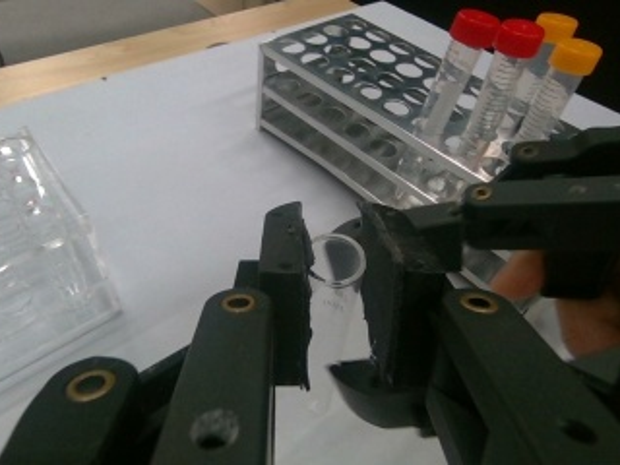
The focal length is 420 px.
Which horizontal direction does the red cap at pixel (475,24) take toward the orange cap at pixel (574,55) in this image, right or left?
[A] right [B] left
[A] right

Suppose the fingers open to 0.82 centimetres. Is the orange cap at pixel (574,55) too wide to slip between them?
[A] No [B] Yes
[B] Yes

